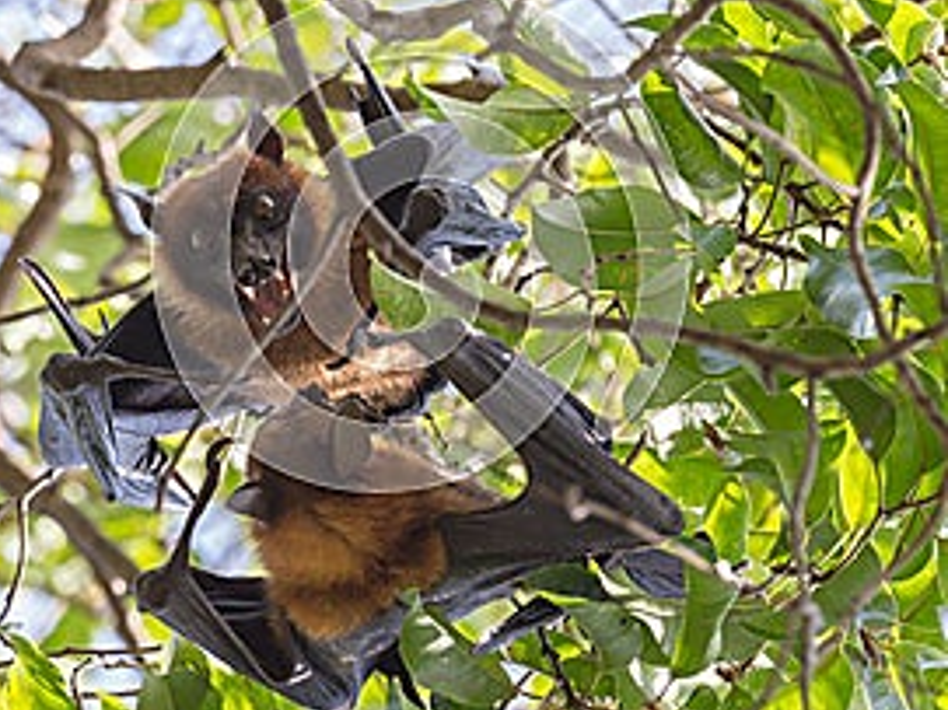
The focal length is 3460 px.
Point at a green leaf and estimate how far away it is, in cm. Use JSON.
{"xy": [617, 239], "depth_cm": 131.6}
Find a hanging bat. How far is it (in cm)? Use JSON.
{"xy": [404, 533], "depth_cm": 141.1}
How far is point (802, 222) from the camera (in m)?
1.379
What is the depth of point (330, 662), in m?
1.426
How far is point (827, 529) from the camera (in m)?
1.377
